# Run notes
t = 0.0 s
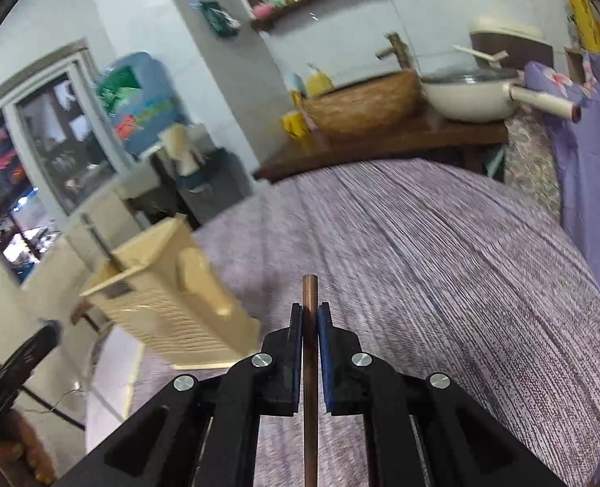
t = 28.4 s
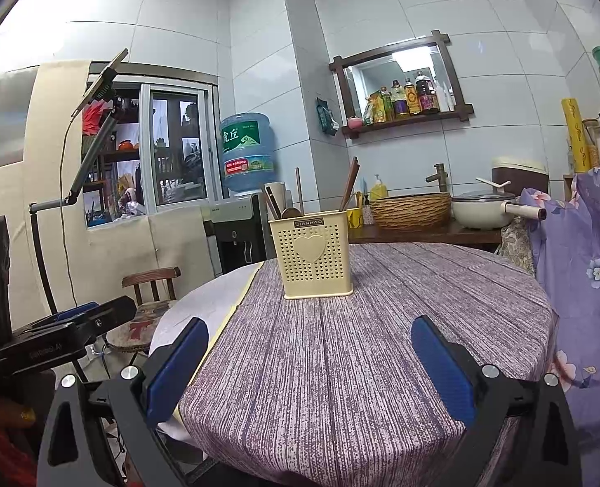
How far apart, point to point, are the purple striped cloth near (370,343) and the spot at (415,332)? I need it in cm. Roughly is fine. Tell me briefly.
Best guess: 21 centimetres.
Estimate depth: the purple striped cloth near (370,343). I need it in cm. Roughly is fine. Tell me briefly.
Approximately 29 centimetres.
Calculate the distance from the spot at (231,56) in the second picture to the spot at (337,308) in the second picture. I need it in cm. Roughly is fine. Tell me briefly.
approx 172 centimetres
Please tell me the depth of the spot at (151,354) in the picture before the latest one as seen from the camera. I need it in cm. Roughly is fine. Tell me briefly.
Approximately 32 centimetres.
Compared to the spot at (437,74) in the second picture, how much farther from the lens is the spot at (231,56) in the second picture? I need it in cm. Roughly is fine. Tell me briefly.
Around 31 centimetres, I think.
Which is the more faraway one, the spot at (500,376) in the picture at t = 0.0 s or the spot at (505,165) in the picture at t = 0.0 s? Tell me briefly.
the spot at (505,165) in the picture at t = 0.0 s
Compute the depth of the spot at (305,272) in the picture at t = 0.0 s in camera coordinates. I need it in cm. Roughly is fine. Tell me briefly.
Somewhere near 32 centimetres.
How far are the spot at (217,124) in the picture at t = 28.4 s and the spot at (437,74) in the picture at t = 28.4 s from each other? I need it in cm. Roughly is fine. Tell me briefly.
I'd say 129 centimetres.
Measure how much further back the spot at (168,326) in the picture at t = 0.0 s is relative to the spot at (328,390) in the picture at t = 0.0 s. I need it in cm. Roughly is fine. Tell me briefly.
14 centimetres farther.
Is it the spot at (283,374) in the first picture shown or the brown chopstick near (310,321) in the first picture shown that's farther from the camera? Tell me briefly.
The brown chopstick near (310,321) in the first picture shown, by depth.
